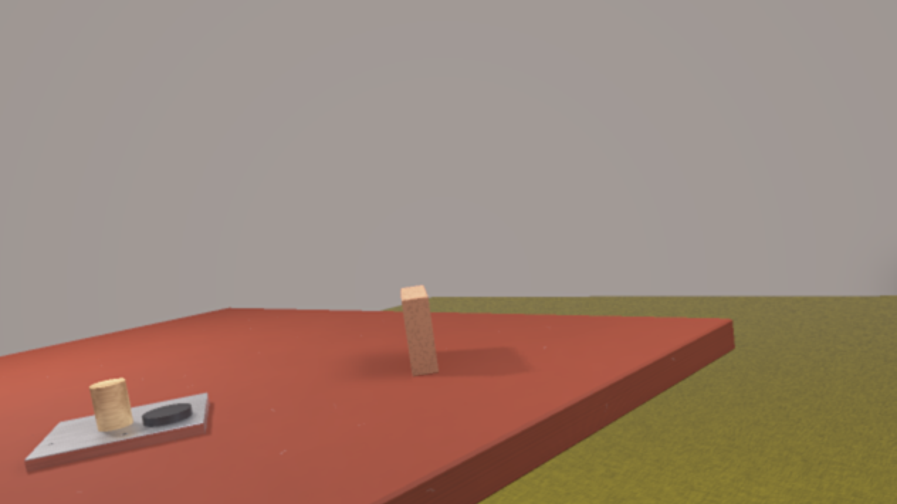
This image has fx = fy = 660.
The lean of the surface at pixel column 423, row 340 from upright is 0 deg.
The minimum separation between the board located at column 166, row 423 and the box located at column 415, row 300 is 6 in.
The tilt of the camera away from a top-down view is 86 deg.
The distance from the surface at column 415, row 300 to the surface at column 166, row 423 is 8 in.
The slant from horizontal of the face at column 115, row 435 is 5 deg.
